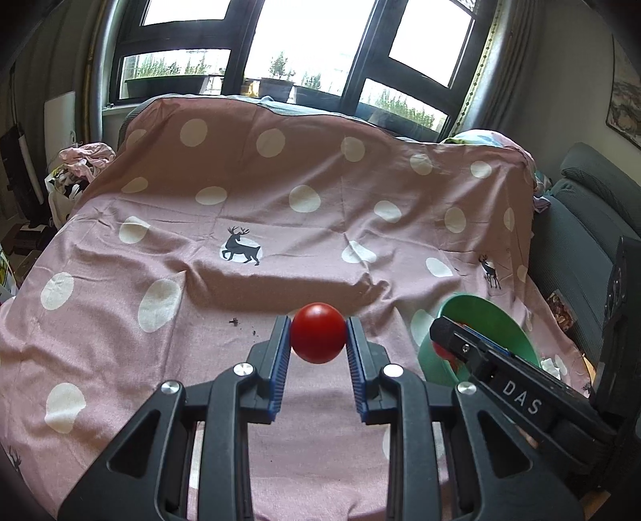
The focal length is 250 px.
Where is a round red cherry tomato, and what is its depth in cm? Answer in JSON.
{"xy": [319, 330], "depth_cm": 10.7}
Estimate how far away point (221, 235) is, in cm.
38.1
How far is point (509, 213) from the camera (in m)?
0.530
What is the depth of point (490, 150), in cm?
55.3
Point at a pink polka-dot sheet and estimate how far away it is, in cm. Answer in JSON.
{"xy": [225, 210], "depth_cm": 43.4}
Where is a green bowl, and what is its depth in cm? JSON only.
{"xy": [464, 308], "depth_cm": 31.0}
